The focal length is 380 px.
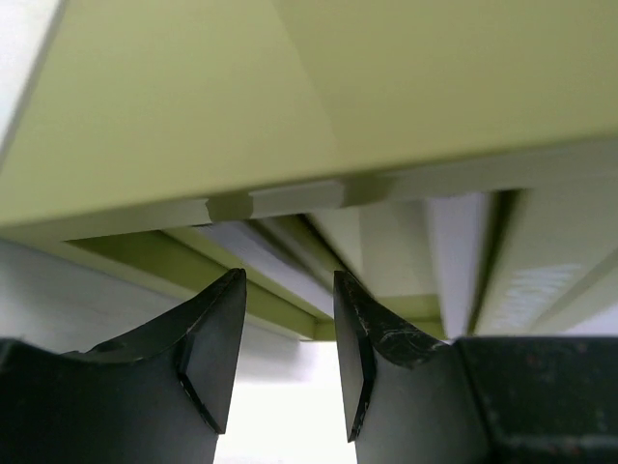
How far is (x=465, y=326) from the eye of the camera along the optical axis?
0.231 meters

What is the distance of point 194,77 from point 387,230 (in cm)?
8.8

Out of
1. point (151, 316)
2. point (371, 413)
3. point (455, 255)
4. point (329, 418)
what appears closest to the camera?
point (371, 413)

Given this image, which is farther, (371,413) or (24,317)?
(24,317)

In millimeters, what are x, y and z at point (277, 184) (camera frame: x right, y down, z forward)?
(-5, -11, 80)

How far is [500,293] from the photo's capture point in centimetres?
15.4

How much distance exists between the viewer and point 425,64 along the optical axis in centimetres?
7.5

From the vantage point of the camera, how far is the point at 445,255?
120 mm

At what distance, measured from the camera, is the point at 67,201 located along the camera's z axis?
0.099 m

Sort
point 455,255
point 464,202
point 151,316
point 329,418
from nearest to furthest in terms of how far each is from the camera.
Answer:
point 464,202 < point 455,255 < point 151,316 < point 329,418

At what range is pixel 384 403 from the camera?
2.18 inches

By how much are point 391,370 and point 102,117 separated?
10.2 centimetres

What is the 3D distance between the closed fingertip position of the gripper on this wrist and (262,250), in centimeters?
2.9

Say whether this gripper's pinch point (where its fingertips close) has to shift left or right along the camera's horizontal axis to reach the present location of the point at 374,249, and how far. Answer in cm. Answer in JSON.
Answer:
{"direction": "right", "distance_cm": 3.7}

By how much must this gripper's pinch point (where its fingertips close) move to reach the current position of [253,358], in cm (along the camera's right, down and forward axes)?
(-2.8, 6.9, 11.5)

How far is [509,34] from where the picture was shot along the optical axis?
0.232 feet

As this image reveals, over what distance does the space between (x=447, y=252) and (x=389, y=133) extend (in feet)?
0.194

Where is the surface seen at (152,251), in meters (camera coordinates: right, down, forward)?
(-0.061, 0.007, 0.153)

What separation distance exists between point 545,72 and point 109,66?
0.373 feet

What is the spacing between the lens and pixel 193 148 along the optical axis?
8.9 centimetres

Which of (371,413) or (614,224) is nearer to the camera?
(371,413)

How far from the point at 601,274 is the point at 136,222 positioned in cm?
14.8

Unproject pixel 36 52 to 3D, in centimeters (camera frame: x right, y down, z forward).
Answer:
(-9.5, -6.5, 13.4)

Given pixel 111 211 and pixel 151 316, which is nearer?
pixel 111 211

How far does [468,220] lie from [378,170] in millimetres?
37

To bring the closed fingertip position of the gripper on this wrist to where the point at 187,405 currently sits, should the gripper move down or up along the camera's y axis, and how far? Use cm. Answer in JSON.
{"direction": "down", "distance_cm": 1.8}

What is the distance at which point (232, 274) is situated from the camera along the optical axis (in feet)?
0.446
